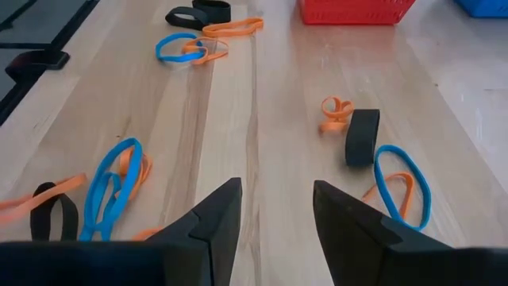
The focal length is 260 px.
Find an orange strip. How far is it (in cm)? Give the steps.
Pixel: (217, 30)
Edge pixels: (203, 34), (263, 23)
Apparent span = √((263 − 203)² + (34 − 23)²) = 61 px
True span ≈ 7.9 cm
Depth = focal length × true span ÷ apparent span = 260 × 7.9 ÷ 61 = 33.7 cm
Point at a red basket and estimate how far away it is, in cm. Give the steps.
Pixel: (378, 12)
Edge pixels: (301, 12), (406, 12)
Apparent span = 406 − 301 = 105 px
True span ≈ 13.3 cm
Depth = focal length × true span ÷ apparent span = 260 × 13.3 ÷ 105 = 32.9 cm
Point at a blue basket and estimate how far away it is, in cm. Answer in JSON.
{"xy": [477, 12], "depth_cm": 34.7}
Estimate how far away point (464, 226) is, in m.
0.178
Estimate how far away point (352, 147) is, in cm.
19.6
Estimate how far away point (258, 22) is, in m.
0.335
